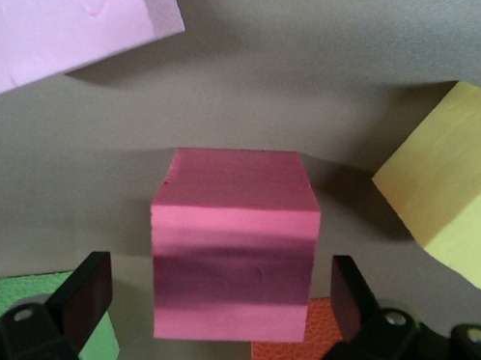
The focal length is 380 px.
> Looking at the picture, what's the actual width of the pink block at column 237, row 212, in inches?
Approx. 2.3 inches
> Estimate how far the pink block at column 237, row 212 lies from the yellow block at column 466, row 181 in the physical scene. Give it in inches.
Approx. 3.4 inches
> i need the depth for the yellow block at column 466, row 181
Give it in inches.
Approx. 5.5 inches
